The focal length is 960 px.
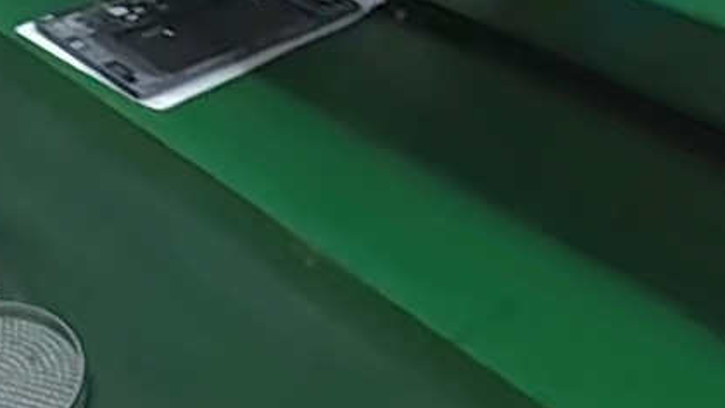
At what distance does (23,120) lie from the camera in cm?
62.3

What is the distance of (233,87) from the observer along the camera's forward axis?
80.0cm

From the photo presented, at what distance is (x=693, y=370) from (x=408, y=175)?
261 mm

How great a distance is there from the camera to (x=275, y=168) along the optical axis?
0.797 meters

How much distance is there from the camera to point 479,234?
819 millimetres

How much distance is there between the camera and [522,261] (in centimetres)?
81.3

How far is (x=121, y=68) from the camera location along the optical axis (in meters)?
0.803

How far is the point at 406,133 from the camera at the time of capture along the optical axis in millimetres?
836

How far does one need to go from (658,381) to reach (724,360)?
1.87 inches

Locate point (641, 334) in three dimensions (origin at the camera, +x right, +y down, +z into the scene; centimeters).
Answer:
(21.0, 10.2, 78.2)

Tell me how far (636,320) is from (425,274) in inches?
6.41

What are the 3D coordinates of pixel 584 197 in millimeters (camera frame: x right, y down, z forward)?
(177, -3, 833)

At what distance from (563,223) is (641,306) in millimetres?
89

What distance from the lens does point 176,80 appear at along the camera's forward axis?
78.6 cm

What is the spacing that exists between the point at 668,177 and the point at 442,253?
18.9cm

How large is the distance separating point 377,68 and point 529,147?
0.143 metres

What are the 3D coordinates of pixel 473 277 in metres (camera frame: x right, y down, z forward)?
(0.088, 0.061, 0.812)

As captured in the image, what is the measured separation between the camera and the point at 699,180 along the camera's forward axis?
829 millimetres
